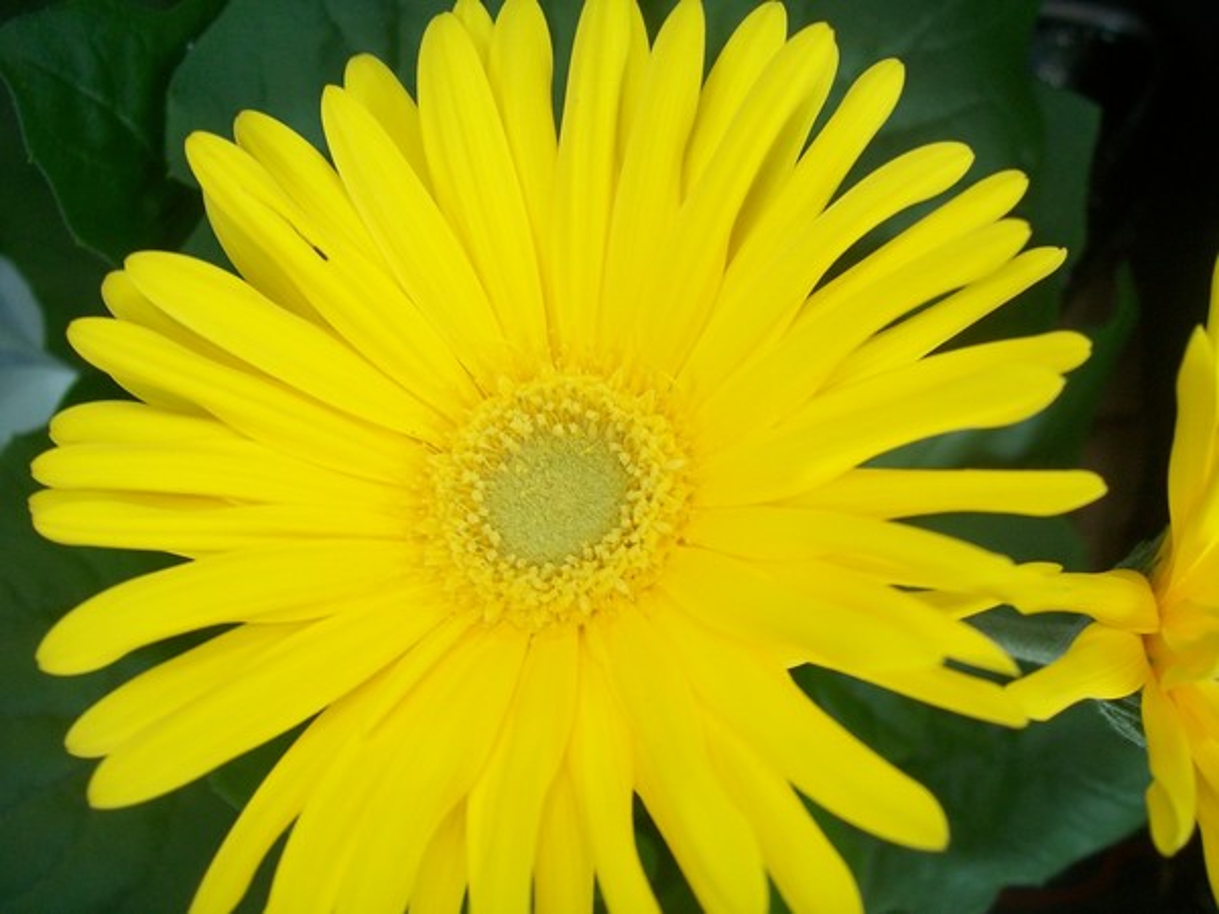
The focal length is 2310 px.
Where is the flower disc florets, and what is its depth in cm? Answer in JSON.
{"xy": [557, 498], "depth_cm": 21.4}
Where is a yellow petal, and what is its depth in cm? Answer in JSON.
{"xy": [210, 474], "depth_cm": 18.5}
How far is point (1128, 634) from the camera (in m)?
0.171
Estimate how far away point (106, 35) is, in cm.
21.7
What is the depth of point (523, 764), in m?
0.181
